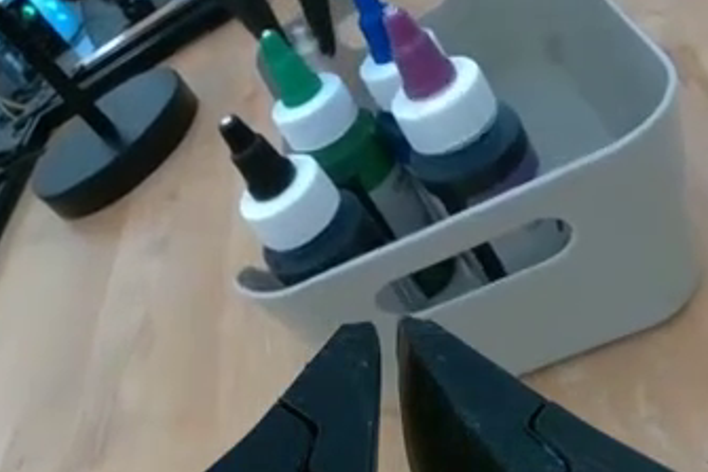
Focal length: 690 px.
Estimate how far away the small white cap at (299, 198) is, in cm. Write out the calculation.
Actual size ≈ 2.7 cm
Edges: (255, 234), (326, 177)
Size in pixels = √((326 - 255)² + (234 - 177)²) = 91 px
Distance from the camera = focal length × actual size / size in pixels = 690 × 2.7 / 91 = 20.5 cm
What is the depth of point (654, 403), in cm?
21.0
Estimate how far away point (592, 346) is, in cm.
22.7
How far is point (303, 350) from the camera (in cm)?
30.9
